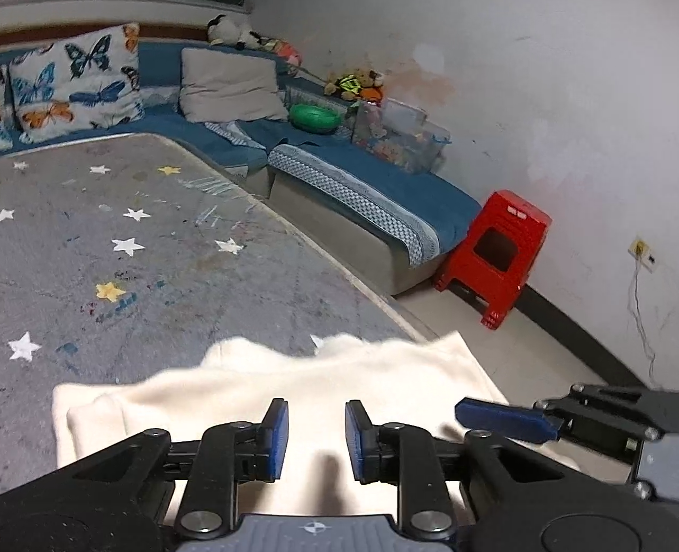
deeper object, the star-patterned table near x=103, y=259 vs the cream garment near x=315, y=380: star-patterned table
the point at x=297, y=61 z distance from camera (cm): 226.7
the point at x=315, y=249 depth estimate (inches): 14.7
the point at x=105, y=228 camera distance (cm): 29.8
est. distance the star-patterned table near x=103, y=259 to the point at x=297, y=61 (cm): 243.2
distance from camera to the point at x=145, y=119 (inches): 61.9
